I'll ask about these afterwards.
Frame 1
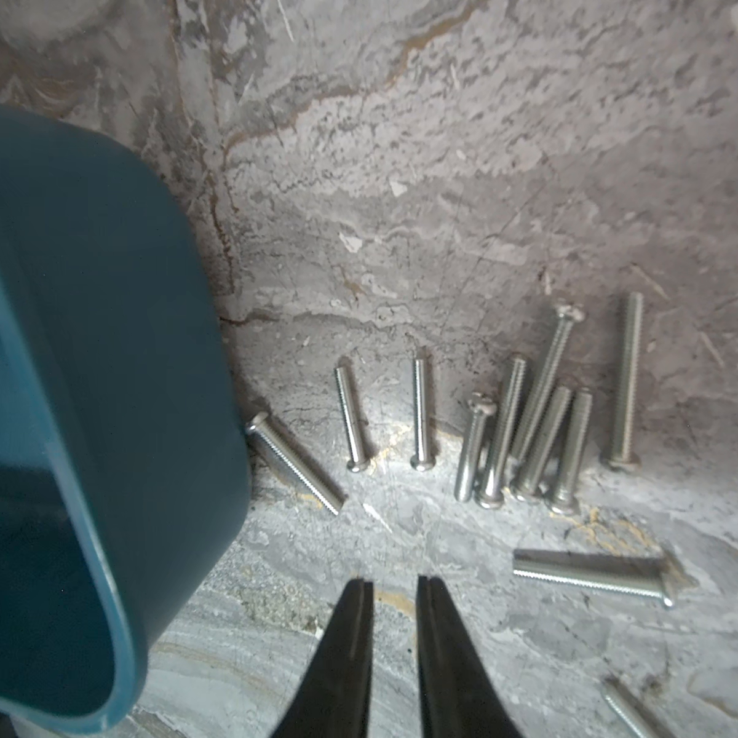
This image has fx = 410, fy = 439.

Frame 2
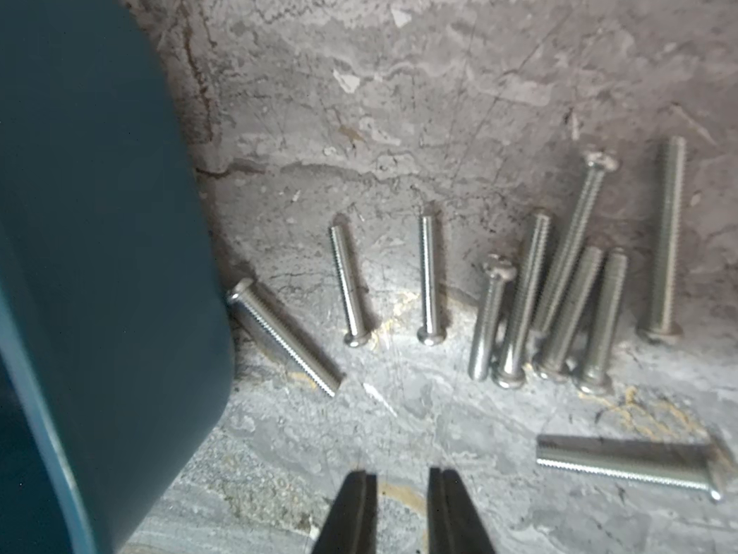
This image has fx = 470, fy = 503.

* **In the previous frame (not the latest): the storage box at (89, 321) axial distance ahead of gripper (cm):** 2
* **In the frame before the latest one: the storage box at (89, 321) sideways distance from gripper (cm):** 7 left
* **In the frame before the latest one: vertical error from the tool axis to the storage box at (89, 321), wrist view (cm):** 5 up
